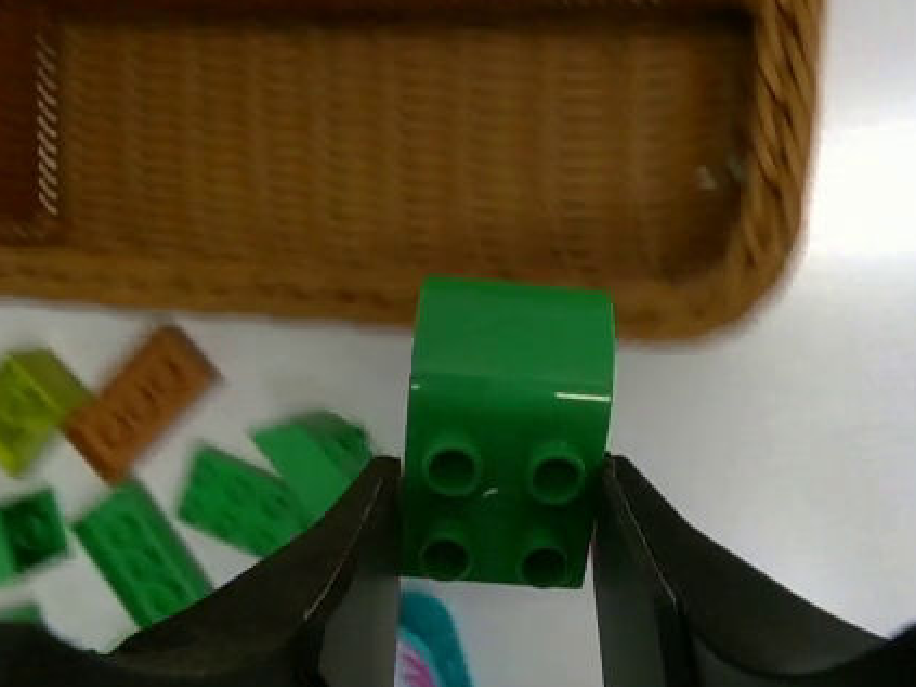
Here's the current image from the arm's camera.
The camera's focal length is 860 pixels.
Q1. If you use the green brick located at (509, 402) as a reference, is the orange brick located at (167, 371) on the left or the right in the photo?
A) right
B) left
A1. B

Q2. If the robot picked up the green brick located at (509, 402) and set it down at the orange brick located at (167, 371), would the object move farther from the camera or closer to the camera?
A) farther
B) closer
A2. A

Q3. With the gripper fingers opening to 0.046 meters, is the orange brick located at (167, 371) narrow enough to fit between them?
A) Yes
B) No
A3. A

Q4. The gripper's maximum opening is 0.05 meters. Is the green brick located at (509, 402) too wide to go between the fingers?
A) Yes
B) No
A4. B

